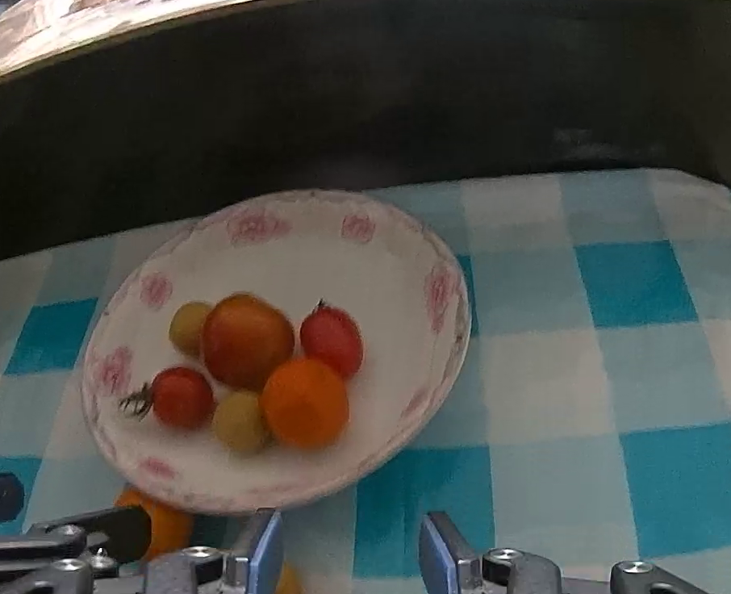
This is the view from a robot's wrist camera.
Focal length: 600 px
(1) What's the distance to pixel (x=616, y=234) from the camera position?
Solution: 31 centimeters
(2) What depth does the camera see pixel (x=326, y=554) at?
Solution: 22 centimeters
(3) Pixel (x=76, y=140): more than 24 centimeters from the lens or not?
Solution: yes
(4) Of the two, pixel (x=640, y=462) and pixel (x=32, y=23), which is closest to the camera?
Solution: pixel (x=640, y=462)
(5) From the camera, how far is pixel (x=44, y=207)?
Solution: 36 centimeters
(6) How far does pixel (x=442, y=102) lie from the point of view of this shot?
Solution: 30 centimeters
